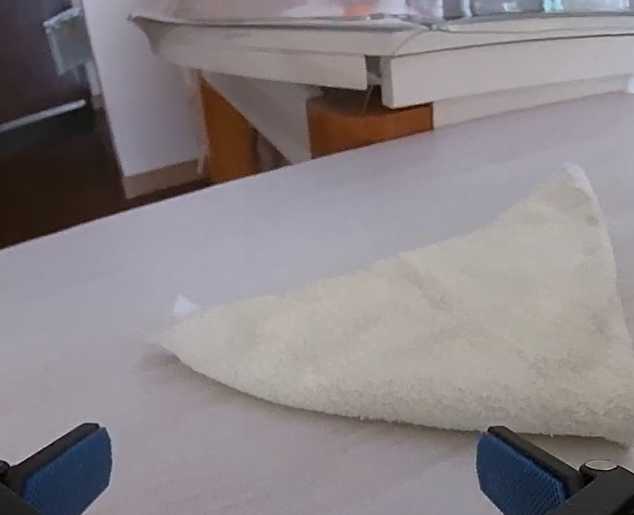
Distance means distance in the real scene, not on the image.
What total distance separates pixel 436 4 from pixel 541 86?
0.399ft

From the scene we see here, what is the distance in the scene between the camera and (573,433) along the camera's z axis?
18.3cm

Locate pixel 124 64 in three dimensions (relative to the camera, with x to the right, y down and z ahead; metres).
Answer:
(-0.620, -0.637, 1.726)

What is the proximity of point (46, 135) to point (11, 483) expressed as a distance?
3.102 metres

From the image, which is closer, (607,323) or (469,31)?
(607,323)

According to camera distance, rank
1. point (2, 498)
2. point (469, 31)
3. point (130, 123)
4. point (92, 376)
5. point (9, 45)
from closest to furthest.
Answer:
point (2, 498)
point (92, 376)
point (469, 31)
point (130, 123)
point (9, 45)

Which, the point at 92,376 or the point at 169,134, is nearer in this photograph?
the point at 92,376

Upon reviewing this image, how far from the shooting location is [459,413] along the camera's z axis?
7.76 inches

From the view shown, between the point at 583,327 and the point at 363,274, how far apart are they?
10.3 centimetres

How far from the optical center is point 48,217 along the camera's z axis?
1.916m

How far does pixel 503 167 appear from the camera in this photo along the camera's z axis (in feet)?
1.289

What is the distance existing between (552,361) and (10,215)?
2.197 metres

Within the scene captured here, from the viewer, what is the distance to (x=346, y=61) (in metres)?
0.421

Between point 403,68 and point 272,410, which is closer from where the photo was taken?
point 272,410

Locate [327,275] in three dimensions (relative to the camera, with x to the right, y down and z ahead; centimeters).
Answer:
(0.6, 0.9, 29.7)

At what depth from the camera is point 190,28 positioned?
0.520m

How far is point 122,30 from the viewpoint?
166.7 cm

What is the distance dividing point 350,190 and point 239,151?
0.759 metres

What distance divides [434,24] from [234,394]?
0.316 metres

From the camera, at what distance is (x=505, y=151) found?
416 millimetres

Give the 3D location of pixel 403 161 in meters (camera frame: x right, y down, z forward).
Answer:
(0.063, -0.070, 0.413)

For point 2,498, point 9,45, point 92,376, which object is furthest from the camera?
point 9,45

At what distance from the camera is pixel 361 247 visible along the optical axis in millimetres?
319
